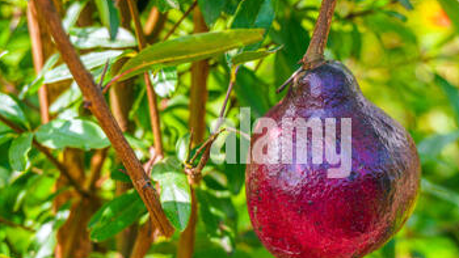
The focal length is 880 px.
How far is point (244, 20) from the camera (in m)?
0.379
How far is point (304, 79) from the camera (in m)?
0.352
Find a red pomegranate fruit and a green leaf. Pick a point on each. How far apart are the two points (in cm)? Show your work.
Red pomegranate fruit: at (329, 187), depth ≈ 33.5 cm
Green leaf: at (189, 50), depth ≈ 32.1 cm
Offset in the image plane ≈ 7.3 cm
Depth offset = 33.5 - 32.1 = 1.4 cm
Distance = √(offset in the image plane² + depth offset²) = √(7.3² + 1.4²) = 7.4 cm
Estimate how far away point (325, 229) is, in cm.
33.5
